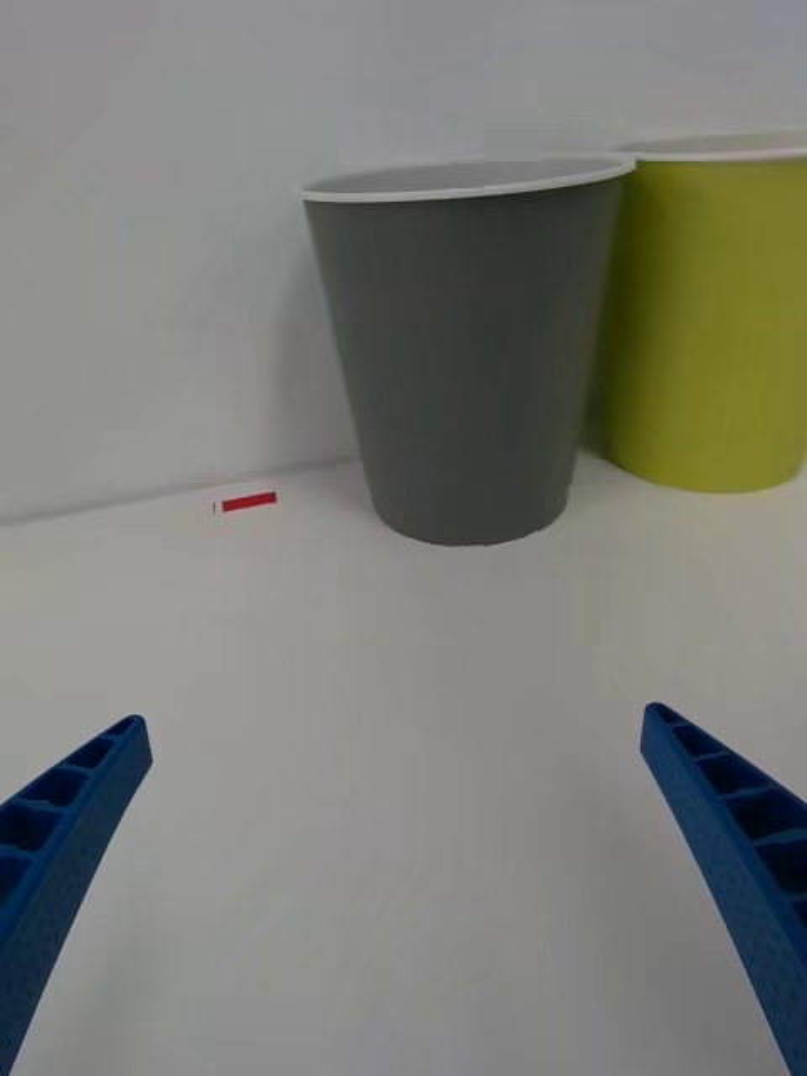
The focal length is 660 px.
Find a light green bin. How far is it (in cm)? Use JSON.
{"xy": [713, 318], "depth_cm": 43.1}
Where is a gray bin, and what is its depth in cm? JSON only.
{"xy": [463, 372], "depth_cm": 39.1}
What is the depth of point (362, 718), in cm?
34.1
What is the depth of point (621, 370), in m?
0.512
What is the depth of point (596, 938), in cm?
24.1
